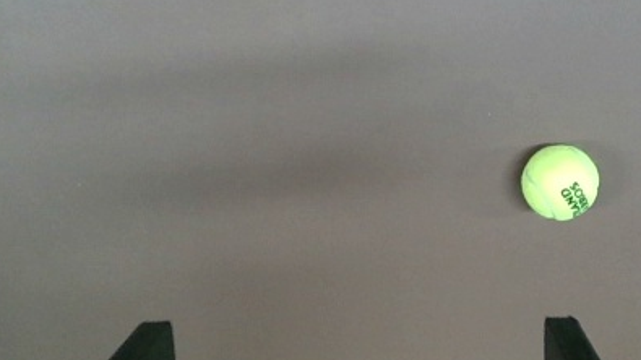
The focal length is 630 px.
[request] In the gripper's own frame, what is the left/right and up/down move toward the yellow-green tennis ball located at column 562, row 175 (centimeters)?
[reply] 15.5 cm right; 5.0 cm down.
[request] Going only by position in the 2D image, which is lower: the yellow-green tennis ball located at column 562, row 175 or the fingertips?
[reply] The fingertips.
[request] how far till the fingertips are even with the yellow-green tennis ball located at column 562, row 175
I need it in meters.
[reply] ~0.383 m.
